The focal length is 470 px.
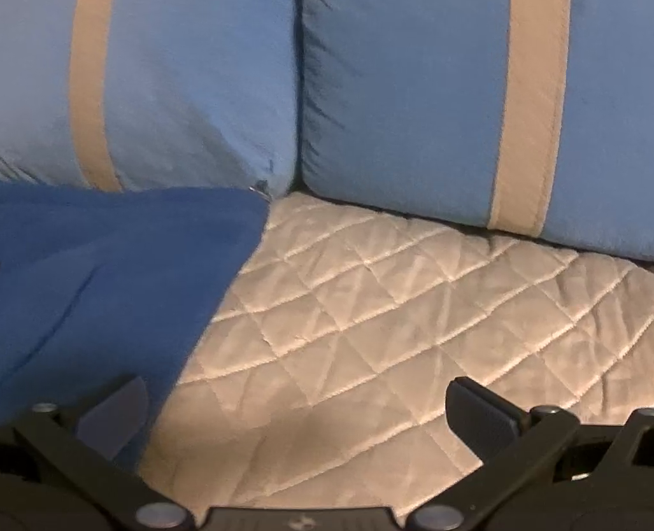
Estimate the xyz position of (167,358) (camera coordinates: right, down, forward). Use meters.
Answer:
(-0.083, 0.048, 0.236)

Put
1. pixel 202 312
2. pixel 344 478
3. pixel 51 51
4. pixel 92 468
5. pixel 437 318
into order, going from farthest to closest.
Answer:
pixel 51 51, pixel 437 318, pixel 202 312, pixel 344 478, pixel 92 468

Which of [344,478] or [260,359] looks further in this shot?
[260,359]

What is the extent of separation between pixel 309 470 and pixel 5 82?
0.45 m

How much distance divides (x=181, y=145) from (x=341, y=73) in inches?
5.83

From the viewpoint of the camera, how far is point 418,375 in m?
0.28

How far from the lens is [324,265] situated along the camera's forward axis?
1.160 ft

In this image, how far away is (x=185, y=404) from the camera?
0.26 m

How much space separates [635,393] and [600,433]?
0.22 meters

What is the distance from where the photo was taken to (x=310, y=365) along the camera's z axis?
0.949ft

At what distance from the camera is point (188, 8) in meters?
0.34

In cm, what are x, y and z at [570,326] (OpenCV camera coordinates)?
(16.7, 4.1, 29.6)

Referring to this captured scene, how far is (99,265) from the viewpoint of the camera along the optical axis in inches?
11.14

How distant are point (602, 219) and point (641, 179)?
0.149 ft

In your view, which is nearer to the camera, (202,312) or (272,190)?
(202,312)

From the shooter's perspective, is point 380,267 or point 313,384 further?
point 380,267

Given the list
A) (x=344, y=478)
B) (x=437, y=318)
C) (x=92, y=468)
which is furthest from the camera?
(x=437, y=318)

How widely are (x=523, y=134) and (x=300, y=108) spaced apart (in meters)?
0.18

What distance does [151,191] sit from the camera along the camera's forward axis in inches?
13.51

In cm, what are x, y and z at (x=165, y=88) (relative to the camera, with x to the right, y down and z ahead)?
(-13.4, -14.9, 36.5)

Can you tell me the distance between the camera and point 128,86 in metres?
0.37

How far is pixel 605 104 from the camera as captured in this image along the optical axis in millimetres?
284

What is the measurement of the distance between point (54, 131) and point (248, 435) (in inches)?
13.65
